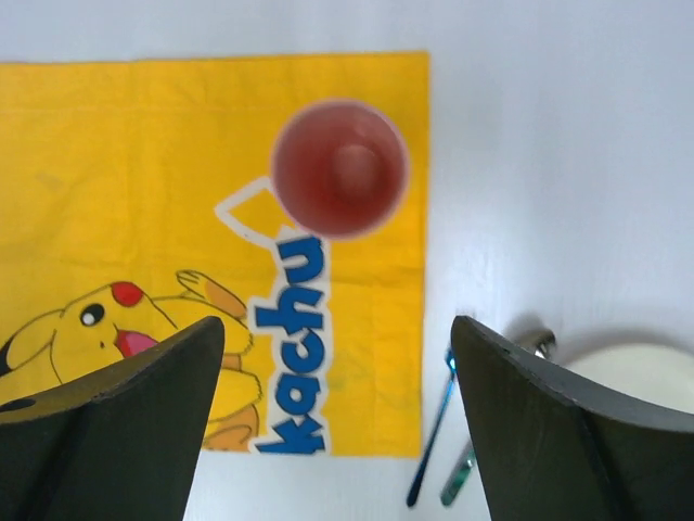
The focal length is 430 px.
the yellow cloth at pixel x=133, y=163 left/right of gripper = left
the yellow cloth at pixel x=133, y=163 along-axis offset from the gripper tips = 10.0in
the spoon at pixel x=413, y=494 lateral side vs the fingertips = right
the spoon at pixel x=413, y=494 forward separation from the fingertips along the tool axis = 0.7in
